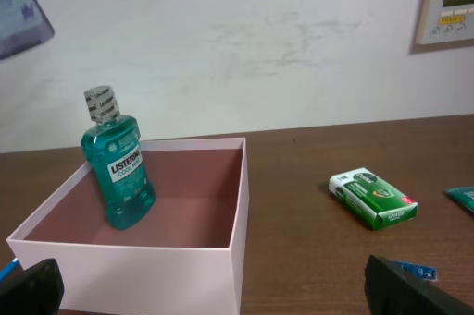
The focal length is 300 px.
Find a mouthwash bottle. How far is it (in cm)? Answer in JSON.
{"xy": [110, 139], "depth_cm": 33.7}
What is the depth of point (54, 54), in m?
0.58
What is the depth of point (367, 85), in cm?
56.9
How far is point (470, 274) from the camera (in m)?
0.28
